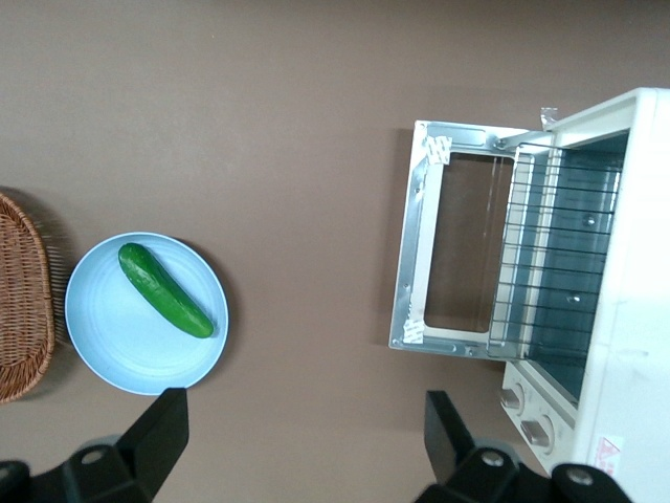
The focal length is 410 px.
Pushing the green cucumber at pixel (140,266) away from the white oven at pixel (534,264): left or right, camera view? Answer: left
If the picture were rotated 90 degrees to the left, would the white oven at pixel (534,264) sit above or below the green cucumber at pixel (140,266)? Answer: above
